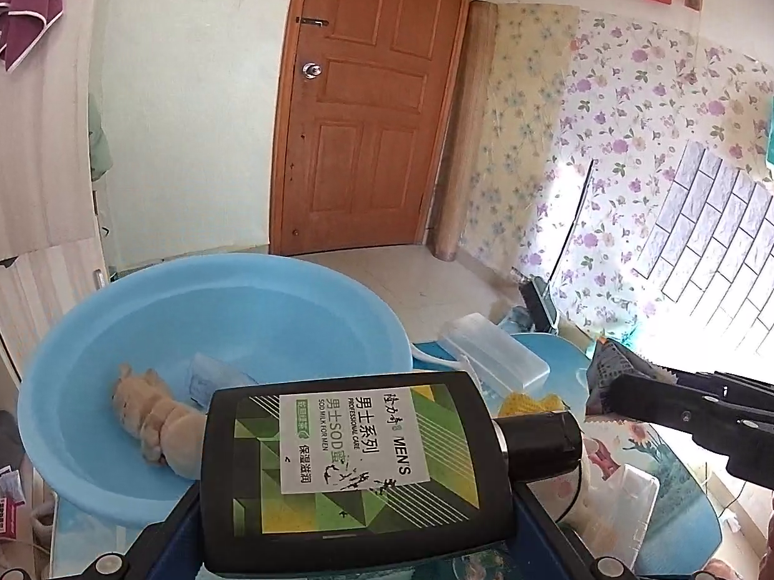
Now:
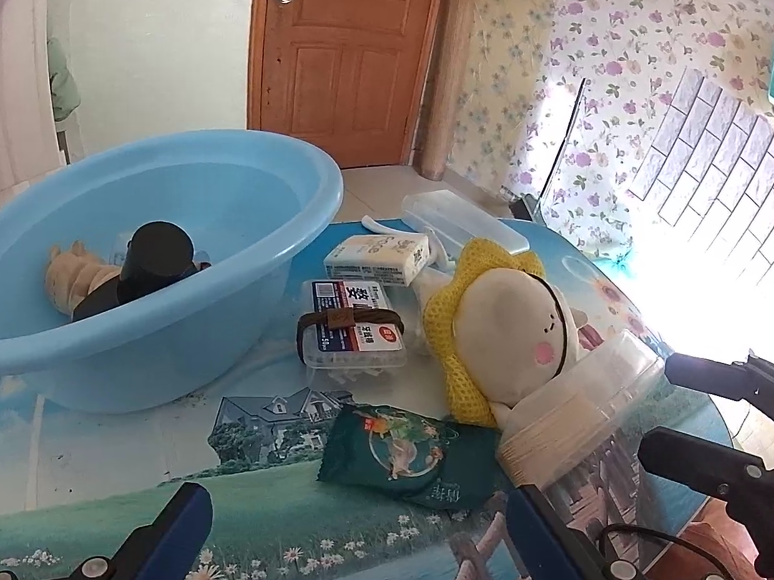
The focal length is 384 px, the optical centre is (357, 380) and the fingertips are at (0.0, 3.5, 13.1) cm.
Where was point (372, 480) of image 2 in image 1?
out of view
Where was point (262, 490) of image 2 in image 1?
out of view
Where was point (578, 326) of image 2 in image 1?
[591, 452]
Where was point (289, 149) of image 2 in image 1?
[343, 287]
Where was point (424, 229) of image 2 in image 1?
[460, 357]
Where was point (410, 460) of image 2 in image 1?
out of view
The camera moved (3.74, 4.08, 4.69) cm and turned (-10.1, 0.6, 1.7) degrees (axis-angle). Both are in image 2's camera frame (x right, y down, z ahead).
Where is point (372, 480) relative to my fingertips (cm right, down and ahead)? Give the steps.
Match in image 1: out of view, so can't triangulate
Depth by eye ≈ 16.9 cm
Right of the camera = (x - centre x) × depth / focal length = (372 - 357) × 16.9 / 384 = 0.7 cm
Down from the camera = (y - centre y) × depth / focal length = (480 - 380) × 16.9 / 384 = 4.4 cm
From the fingertips = (right, down, depth) - fingertips = (0.7, 4.4, 16.9) - (0.0, 3.5, 13.1) = (0.7, 0.9, 3.8) cm
Is that point where the fingertips would close? no
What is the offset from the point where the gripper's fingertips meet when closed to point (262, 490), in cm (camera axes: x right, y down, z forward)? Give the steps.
Match in image 1: out of view, so can't triangulate
Depth by eye ≈ 17.0 cm
Right of the camera ≈ -4.4 cm
Down from the camera ≈ 5.1 cm
From the fingertips = (right, down, depth) - fingertips = (-4.4, 5.1, 17.0) - (0.0, 3.5, 13.1) = (-4.4, 1.6, 3.9) cm
Is that point where the fingertips would close? no
